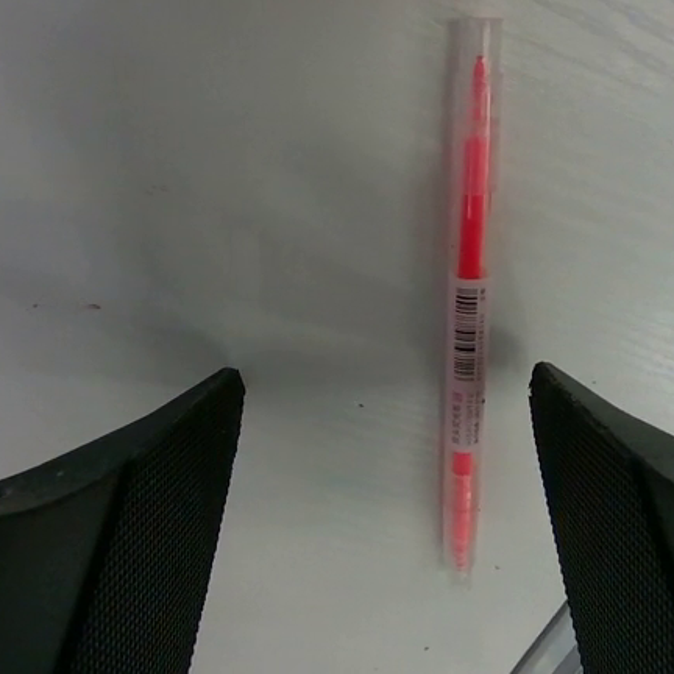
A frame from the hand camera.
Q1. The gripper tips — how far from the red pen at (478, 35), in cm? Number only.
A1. 7.9

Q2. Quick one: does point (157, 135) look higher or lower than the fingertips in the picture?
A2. higher

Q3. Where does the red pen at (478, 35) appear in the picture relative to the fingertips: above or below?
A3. above

